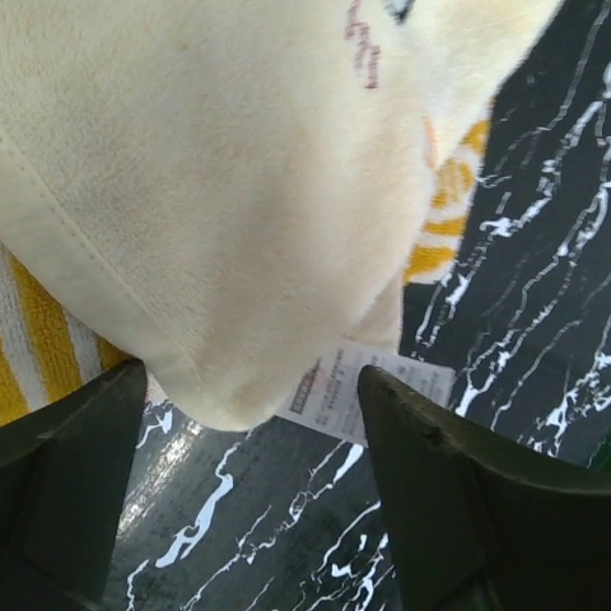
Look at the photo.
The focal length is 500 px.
closer to gripper tips (the white label near (334, 388), the towel near (84, 178)): white label
